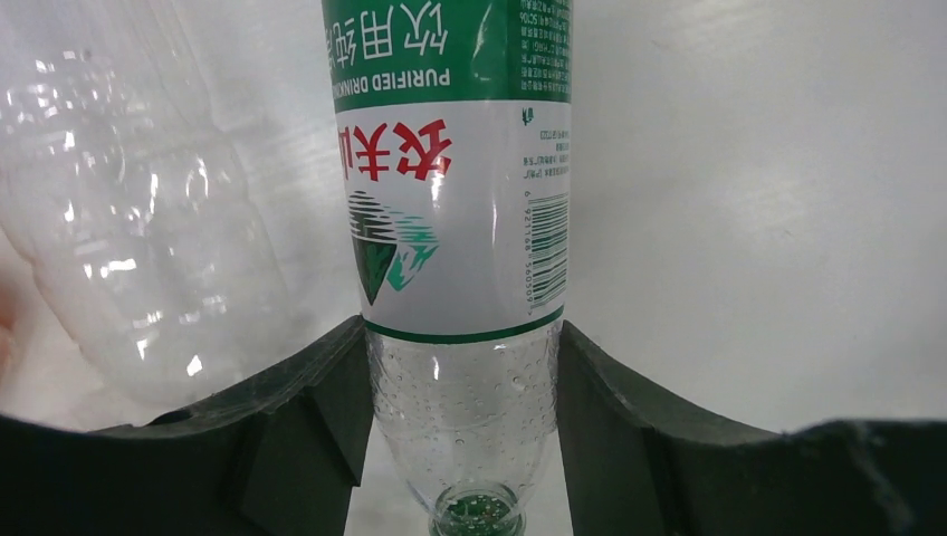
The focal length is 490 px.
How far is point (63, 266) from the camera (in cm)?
13.9
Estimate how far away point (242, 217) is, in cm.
18.7
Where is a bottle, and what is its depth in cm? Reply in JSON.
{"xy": [130, 218], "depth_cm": 16.1}
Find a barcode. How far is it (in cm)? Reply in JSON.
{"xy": [547, 270], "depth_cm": 11.8}
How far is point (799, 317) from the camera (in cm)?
21.8
